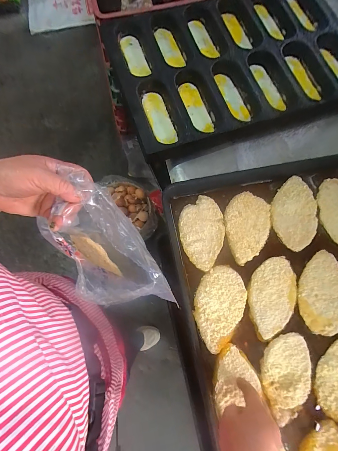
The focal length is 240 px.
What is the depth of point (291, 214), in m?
0.47
